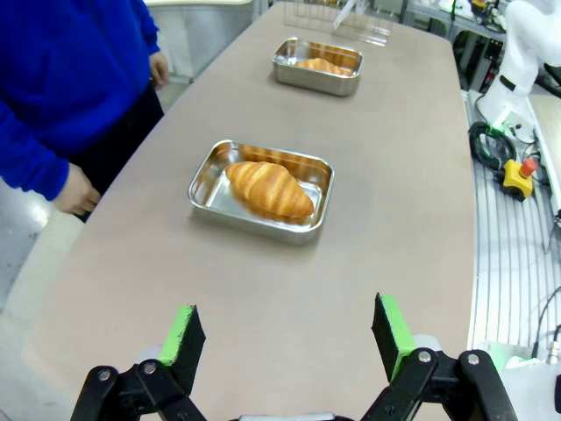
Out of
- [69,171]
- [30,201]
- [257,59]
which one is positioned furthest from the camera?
[30,201]

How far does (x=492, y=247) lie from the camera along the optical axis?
58.8 centimetres

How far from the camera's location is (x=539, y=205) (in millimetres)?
649

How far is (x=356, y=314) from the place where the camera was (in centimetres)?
38.5

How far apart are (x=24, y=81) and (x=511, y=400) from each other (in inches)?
36.03

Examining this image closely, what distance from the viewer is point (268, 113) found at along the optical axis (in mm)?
586

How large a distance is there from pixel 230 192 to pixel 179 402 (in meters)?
0.41

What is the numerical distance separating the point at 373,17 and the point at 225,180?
2.653 ft

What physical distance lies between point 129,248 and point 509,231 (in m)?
0.78

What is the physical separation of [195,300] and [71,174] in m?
0.34

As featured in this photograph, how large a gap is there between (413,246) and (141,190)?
43.2 centimetres

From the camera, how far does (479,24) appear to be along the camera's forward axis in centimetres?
127.9

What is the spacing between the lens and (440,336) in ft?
1.19

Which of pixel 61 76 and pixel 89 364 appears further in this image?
pixel 61 76

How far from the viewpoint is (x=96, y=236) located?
43.7 centimetres

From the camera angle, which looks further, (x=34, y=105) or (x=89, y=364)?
(x=34, y=105)

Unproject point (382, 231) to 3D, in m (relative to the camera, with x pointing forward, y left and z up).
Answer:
(0.452, -0.149, -0.023)

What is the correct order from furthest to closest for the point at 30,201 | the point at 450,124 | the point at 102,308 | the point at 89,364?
1. the point at 30,201
2. the point at 450,124
3. the point at 102,308
4. the point at 89,364

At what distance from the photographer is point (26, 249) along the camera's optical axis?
1393 millimetres

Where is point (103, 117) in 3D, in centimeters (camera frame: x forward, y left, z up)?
(52.3, 33.9, 18.6)

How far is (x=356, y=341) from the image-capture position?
0.36 m

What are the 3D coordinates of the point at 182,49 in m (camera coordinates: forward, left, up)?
(1.934, 0.685, 1.153)
